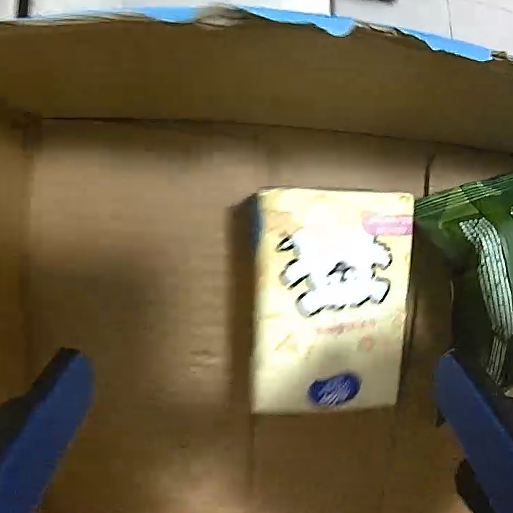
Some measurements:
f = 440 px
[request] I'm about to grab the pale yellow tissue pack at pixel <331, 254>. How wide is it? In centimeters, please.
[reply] 6 centimeters.
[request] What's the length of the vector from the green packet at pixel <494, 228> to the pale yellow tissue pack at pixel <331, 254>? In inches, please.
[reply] 3 inches.
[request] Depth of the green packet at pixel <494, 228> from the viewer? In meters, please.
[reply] 0.17 meters.
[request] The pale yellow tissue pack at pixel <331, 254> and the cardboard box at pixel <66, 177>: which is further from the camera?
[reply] The cardboard box.
